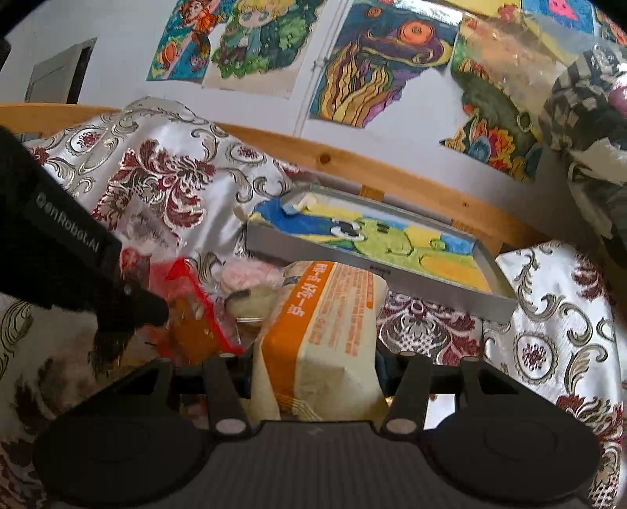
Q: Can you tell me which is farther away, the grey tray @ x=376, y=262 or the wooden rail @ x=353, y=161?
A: the wooden rail
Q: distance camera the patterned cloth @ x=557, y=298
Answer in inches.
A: 12 in
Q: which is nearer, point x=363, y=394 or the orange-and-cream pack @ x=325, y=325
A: point x=363, y=394
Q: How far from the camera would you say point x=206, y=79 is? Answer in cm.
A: 59 cm
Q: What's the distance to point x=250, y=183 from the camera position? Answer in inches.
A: 16 in
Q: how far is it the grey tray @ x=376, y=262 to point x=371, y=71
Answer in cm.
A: 47 cm
